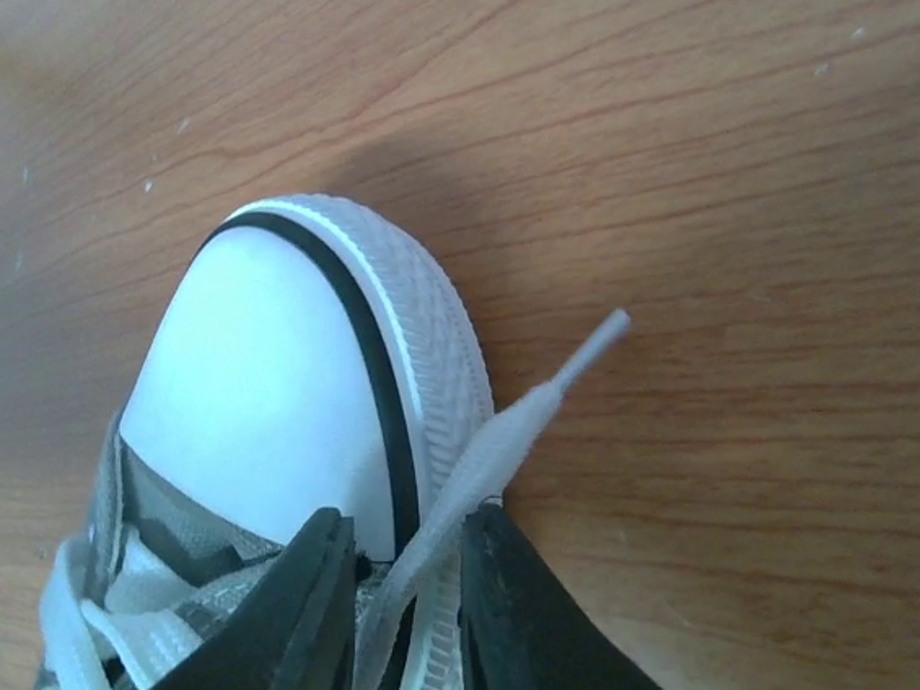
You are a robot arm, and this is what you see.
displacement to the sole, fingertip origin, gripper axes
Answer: 0.0 inches to the right, 1.1 inches up, 0.9 inches forward
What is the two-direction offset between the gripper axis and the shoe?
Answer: 0.6 inches to the left, 0.7 inches up
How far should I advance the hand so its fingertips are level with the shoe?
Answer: Roughly 0.6 inches
